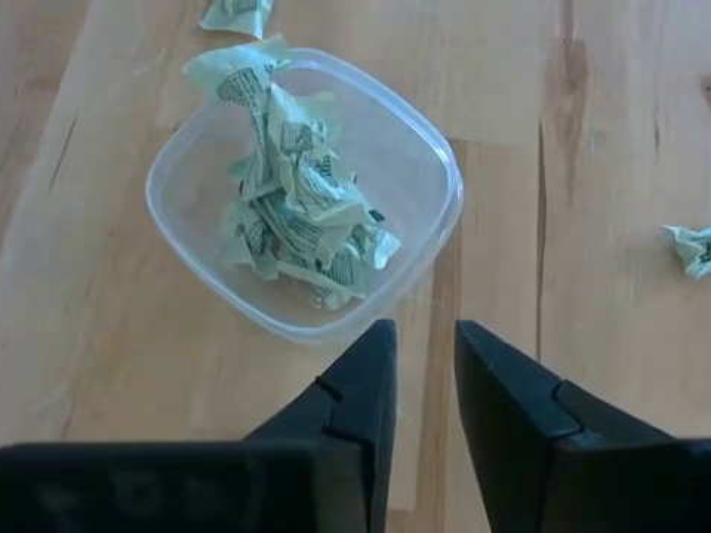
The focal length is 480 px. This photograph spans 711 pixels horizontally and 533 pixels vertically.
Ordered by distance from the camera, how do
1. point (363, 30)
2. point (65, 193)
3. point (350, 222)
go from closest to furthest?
point (350, 222)
point (65, 193)
point (363, 30)

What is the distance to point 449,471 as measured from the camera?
7.02 inches

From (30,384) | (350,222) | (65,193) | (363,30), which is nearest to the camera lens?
(350,222)

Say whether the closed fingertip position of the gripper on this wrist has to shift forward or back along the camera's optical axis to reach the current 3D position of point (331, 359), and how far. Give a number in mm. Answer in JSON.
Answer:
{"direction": "forward", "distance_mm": 83}

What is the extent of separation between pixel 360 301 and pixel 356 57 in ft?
0.389

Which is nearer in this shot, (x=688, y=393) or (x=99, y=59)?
(x=688, y=393)

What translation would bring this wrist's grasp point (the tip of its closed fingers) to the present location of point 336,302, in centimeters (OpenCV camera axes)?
(-2.5, -0.4, 8.2)

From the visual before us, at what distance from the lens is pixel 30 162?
0.715 ft

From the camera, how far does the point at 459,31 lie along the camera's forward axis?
23.4 cm

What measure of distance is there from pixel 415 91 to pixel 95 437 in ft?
0.642

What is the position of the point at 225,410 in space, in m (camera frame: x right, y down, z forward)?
(-0.049, 0.055, 0.187)

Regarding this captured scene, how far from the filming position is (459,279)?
199 mm

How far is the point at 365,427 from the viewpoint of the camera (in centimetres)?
6.3

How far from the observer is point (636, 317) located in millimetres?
193

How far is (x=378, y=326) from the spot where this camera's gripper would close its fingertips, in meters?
0.015

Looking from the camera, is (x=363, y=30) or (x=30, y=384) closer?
(x=30, y=384)

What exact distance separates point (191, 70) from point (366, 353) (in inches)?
4.43

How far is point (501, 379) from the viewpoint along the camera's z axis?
0.242 feet

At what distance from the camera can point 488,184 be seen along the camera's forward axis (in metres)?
0.211

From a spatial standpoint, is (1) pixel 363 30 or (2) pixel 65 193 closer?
(2) pixel 65 193

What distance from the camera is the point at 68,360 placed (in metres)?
0.193

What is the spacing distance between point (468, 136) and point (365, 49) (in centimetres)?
6.6

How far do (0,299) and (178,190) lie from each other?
81 mm

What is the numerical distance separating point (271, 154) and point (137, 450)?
137 millimetres

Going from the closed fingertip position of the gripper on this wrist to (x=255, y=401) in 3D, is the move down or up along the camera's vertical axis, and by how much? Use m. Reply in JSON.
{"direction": "down", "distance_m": 0.033}

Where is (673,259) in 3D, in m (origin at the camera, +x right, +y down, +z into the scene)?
(0.137, -0.003, 0.199)

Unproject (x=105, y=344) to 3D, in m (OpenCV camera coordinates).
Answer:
(-0.097, 0.030, 0.195)
